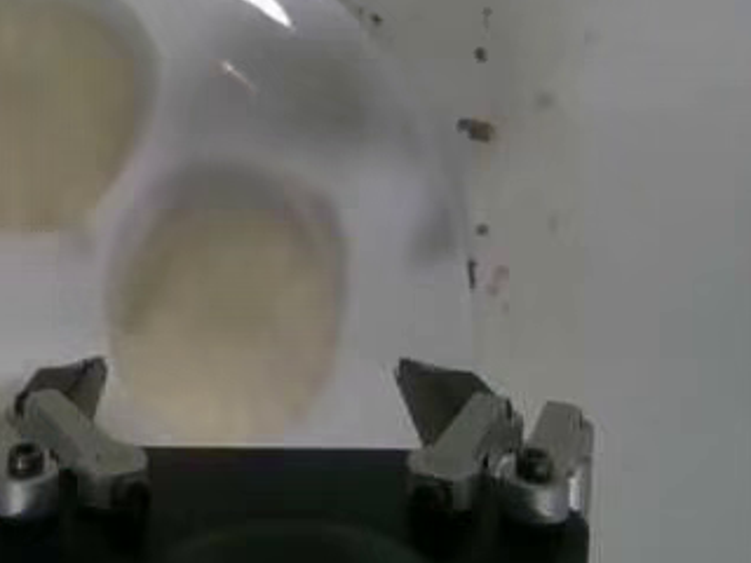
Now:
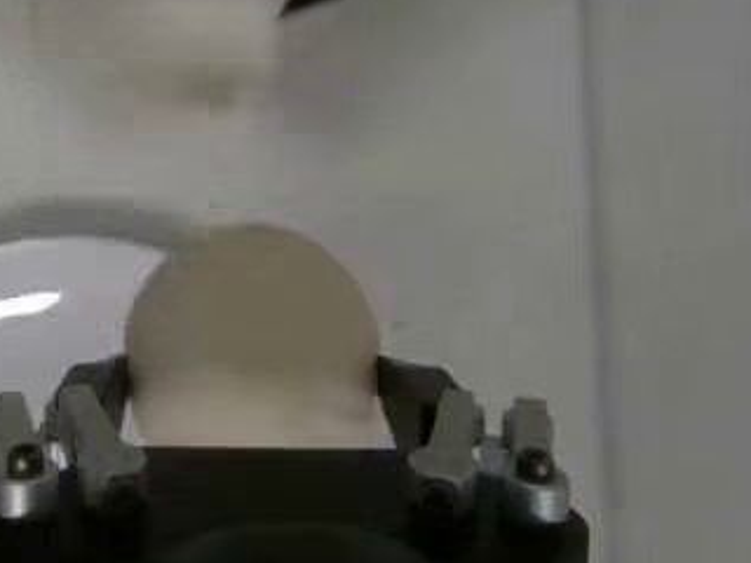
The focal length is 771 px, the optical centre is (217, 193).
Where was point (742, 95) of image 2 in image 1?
out of view
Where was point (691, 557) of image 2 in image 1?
out of view
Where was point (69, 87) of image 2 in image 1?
out of view
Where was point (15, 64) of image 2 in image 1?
out of view
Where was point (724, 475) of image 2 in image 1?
out of view
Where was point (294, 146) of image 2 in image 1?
out of view
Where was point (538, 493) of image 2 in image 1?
on the gripper
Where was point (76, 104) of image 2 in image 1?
out of view
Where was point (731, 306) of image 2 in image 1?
out of view
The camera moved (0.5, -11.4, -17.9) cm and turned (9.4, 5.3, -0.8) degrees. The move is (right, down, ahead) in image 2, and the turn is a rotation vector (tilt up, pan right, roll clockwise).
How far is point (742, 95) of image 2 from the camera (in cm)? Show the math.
In image 1: out of view, so can't triangulate
Depth by eye ~ 38.8 cm
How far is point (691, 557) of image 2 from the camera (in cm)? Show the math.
In image 1: out of view, so can't triangulate
Depth by eye ~ 40.1 cm
